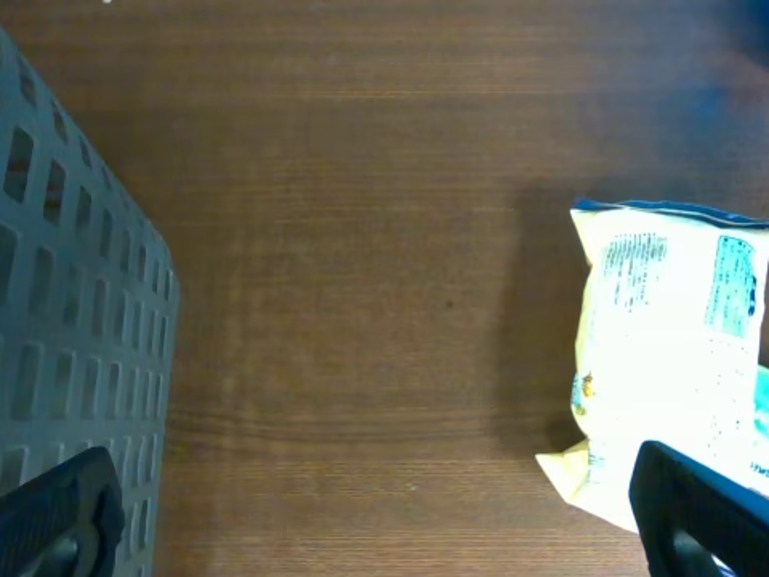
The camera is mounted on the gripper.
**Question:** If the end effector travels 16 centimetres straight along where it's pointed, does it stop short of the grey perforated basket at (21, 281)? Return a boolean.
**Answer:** false

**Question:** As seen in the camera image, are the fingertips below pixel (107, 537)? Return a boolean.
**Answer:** false

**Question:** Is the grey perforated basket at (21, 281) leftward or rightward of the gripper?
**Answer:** left

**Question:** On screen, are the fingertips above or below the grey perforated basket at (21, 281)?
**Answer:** below

